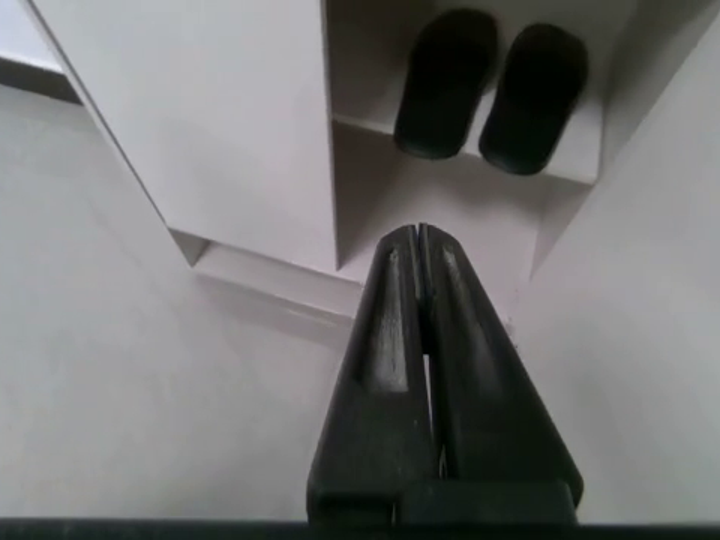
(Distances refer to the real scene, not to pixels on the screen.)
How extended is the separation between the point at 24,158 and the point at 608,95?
109.8 cm

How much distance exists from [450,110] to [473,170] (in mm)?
258

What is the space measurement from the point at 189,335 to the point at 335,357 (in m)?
0.257

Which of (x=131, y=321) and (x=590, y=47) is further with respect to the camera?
(x=131, y=321)

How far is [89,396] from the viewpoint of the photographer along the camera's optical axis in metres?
0.834

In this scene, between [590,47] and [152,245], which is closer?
[590,47]

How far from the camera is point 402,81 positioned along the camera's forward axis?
59.1 cm

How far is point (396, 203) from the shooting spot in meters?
0.803

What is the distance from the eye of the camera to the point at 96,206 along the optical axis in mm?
990

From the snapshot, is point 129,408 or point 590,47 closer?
point 590,47

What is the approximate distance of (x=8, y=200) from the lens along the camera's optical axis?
1.006 meters

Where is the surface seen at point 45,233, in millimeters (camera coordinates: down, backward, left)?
(-71, -967, 605)

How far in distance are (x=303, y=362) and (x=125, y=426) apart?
0.304 m

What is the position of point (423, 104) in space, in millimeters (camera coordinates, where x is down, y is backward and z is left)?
(-191, -561, -73)

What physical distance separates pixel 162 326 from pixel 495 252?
58.5 cm

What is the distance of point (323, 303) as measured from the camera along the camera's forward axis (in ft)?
2.825

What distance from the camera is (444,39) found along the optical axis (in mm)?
577

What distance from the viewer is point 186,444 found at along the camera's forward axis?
2.622ft

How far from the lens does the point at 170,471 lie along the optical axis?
786 mm

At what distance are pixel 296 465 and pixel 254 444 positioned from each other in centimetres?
7.6

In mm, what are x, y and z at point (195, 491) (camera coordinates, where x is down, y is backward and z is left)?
(344, -773, 255)
